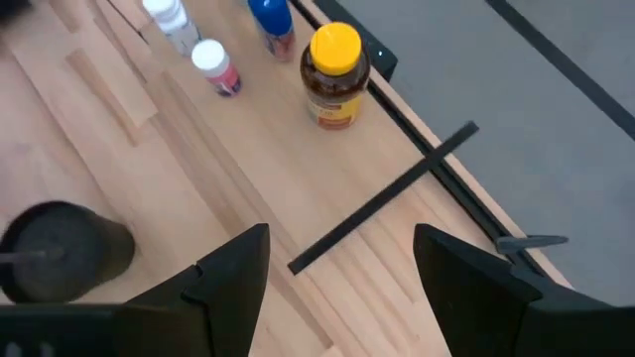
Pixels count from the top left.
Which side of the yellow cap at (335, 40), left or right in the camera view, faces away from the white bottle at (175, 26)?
right
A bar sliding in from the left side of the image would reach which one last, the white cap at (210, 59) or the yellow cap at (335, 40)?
the yellow cap
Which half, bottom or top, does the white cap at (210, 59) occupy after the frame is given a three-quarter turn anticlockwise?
top
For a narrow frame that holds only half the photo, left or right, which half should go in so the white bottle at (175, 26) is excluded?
right
